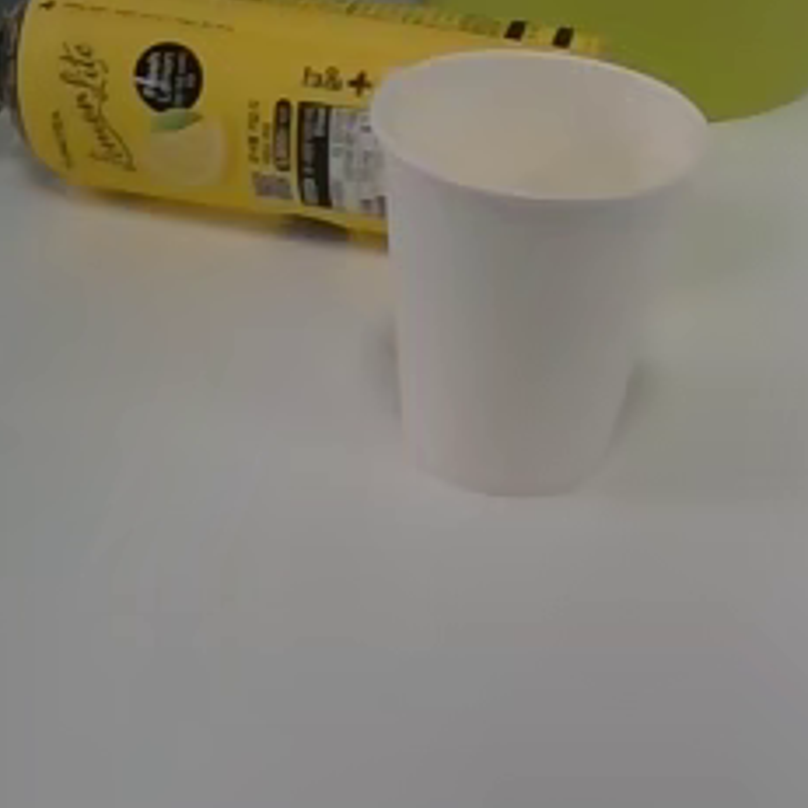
How wide does the white paper cup measure in inches? Leave out the unit. -> 2.3
What's the real length of the white paper cup, longest dimension in inches? Leave out the unit. -> 4.0
how far is it the white paper cup at (529, 267) to the yellow-labelled plastic bottle at (218, 99)
Use inches. Leave out the unit. -> 5.7
